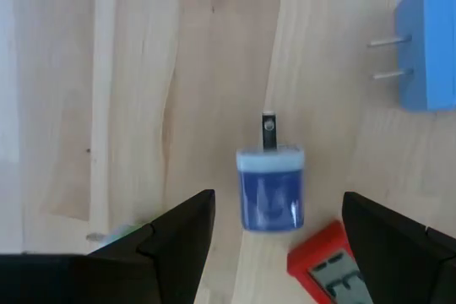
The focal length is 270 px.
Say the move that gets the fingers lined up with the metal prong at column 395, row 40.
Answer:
5.1cm right; 6.2cm up
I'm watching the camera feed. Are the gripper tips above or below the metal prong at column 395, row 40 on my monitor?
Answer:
below
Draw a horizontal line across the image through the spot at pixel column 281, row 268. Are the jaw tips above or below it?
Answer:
above
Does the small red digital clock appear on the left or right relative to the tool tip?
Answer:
right
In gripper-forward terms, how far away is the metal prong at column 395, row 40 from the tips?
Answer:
3.0cm
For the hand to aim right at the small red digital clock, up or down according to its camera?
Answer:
down
